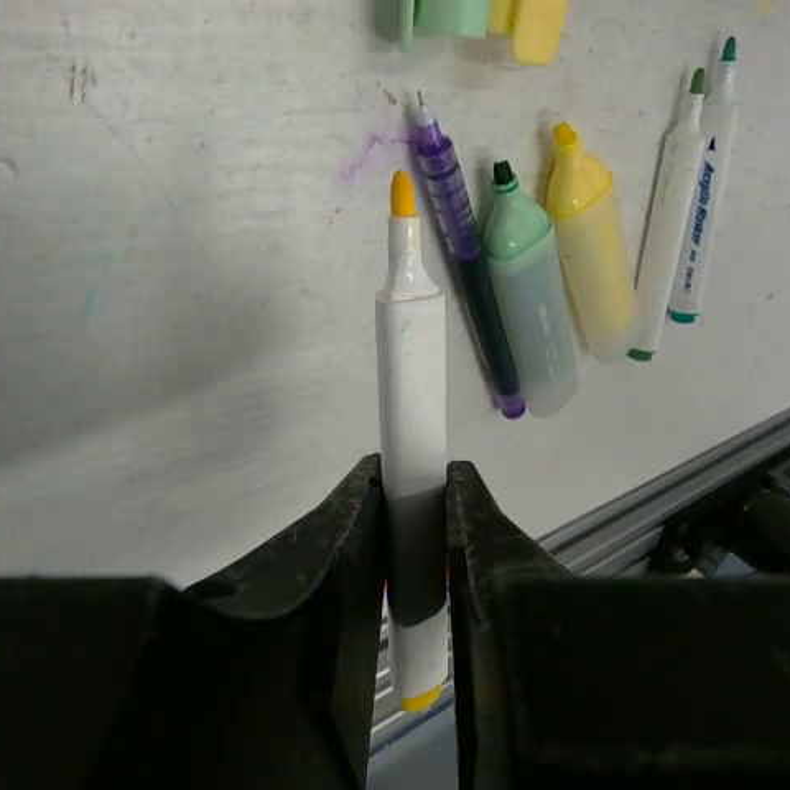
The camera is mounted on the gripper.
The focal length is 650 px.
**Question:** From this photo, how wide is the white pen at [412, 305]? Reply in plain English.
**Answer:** In reality, the white pen at [412, 305] is 1.2 cm wide.

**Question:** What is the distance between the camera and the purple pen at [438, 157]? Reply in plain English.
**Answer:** The distance from the camera to the purple pen at [438, 157] is 16.0 cm.

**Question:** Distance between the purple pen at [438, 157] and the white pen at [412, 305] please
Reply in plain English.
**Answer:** As the crow flies, the purple pen at [438, 157] to the white pen at [412, 305] is 6.8 cm.

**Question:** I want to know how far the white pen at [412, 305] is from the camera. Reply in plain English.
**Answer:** Looking through the camera, the white pen at [412, 305] is about 10.9 cm away.

